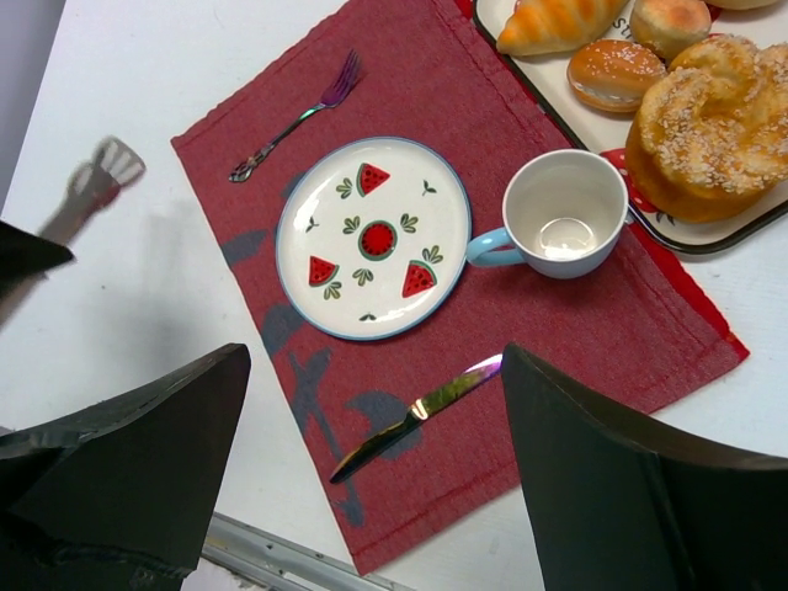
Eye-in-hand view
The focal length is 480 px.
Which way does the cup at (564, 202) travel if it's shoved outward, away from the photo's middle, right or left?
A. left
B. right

B.

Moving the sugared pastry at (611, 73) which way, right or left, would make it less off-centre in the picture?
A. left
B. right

A.

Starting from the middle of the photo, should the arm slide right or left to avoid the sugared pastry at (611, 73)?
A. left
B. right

A.

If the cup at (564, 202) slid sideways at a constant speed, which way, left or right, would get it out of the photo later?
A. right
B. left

B.

